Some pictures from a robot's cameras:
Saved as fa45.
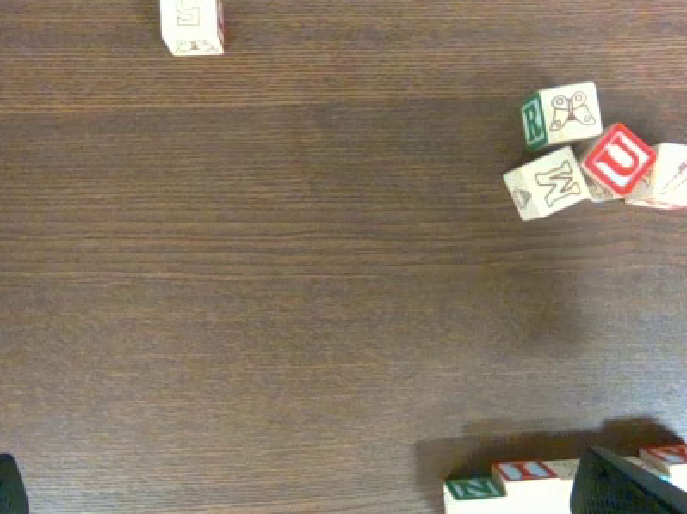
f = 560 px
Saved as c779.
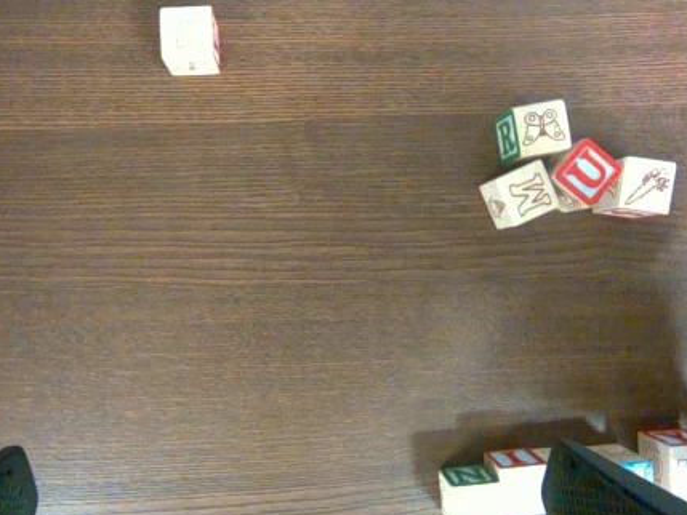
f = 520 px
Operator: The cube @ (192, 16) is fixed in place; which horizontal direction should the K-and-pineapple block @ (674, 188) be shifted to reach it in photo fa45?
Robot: Left.
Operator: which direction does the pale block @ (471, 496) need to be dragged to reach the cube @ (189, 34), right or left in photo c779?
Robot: Left.
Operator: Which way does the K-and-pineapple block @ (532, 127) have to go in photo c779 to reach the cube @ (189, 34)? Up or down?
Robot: Up.
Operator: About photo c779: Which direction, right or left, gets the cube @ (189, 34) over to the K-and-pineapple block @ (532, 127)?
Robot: Right.
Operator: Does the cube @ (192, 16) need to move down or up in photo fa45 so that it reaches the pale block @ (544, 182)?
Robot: Down.
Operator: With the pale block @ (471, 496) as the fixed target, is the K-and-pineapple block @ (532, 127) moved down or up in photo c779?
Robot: Down.
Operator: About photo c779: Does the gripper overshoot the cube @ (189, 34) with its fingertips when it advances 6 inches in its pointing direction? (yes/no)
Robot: No.
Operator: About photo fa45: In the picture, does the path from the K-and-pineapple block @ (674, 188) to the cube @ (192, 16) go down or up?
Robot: Up.
